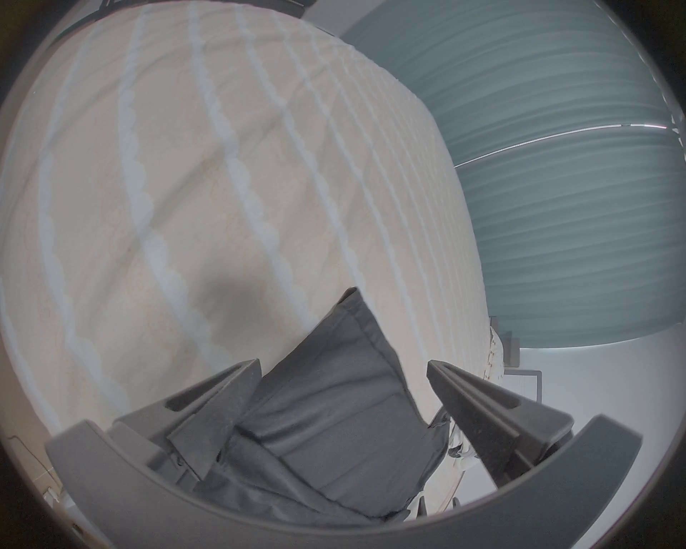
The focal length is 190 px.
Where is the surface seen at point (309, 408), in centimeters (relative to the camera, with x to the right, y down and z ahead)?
(-2.9, 11.9, 14.2)

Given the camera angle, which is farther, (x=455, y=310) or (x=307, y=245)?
(x=455, y=310)

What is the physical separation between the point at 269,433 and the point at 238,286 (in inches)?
4.76

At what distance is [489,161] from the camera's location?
0.904m

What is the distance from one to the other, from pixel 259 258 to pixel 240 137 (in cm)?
11.0

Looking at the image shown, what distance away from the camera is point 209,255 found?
0.111 meters

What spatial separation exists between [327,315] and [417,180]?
0.376 meters

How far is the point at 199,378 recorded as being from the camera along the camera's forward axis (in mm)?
95

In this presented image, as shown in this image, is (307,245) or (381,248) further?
(381,248)

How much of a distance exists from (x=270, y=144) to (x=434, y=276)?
1.202ft

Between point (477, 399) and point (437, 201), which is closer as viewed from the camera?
point (477, 399)

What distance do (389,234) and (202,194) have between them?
0.231 metres

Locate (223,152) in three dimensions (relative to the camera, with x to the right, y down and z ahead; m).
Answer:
(-0.096, -0.099, 0.116)

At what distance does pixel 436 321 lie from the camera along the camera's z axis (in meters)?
0.357

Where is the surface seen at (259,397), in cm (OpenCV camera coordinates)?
(-6.3, 9.3, 11.9)

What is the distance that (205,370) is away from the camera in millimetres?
100

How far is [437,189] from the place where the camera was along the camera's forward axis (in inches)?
19.03

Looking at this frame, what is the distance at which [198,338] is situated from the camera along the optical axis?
0.329ft

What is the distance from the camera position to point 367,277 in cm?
22.0

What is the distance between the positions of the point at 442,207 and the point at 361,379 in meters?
0.520

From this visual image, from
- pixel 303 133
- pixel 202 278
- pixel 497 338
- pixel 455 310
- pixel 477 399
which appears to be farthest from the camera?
pixel 497 338

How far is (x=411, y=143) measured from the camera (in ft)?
1.342

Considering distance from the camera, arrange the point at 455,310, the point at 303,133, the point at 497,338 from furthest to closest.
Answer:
the point at 497,338
the point at 455,310
the point at 303,133
